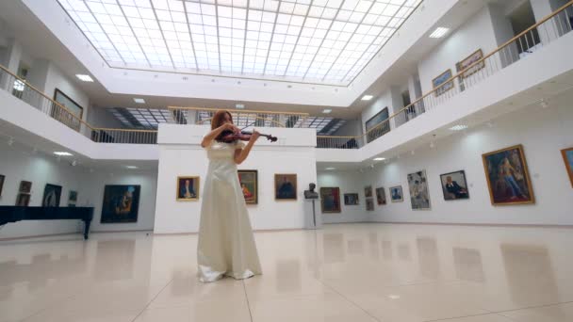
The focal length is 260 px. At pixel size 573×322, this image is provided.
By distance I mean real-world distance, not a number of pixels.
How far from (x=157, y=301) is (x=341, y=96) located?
2196cm

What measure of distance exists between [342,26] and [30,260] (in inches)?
716

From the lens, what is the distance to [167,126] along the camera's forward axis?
14.7 metres

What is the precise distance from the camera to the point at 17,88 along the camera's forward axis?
13047mm

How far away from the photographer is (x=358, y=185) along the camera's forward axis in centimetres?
2422

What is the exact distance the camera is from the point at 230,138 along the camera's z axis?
138 inches

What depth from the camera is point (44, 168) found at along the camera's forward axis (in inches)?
631

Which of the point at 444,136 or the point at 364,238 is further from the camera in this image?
the point at 444,136

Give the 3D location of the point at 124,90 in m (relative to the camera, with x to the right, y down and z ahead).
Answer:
(-11.45, -4.97, 18.73)

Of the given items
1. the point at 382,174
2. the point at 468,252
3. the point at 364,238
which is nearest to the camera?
the point at 468,252

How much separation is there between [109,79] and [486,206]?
23.9 meters

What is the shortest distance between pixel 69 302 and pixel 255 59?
20144 mm

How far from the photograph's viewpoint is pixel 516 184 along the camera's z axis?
1109 centimetres

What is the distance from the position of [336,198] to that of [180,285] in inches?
843

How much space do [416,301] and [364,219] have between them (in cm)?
2267

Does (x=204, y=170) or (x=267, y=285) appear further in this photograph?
(x=204, y=170)

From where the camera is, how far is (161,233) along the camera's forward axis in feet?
45.4

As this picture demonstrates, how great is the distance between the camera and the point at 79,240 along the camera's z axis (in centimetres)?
1173

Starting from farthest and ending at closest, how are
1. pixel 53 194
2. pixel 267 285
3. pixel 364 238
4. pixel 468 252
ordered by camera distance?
pixel 53 194, pixel 364 238, pixel 468 252, pixel 267 285

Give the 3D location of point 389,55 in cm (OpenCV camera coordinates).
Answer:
(661, -679, 1694)

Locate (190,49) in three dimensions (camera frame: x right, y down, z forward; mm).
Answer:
(-6845, -7991, 18922)

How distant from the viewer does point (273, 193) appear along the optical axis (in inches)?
606

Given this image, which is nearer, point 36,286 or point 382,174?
point 36,286
